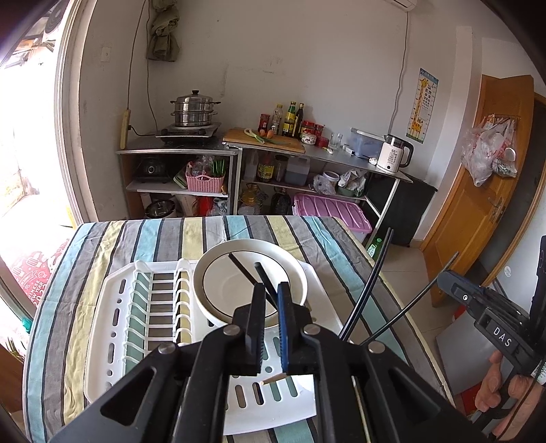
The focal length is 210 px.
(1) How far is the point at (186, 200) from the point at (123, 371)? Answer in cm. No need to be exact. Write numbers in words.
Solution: One hundred thirty-three centimetres
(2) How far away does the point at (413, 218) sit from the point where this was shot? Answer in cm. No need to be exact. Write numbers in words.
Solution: One hundred sixty-three centimetres
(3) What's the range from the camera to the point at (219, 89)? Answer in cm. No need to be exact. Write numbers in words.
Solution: One hundred sixteen centimetres
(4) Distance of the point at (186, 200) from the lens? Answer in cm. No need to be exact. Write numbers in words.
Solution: One hundred thirty-eight centimetres
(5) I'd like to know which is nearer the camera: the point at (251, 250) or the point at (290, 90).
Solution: The point at (251, 250)
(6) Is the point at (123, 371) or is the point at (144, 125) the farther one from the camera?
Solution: The point at (144, 125)
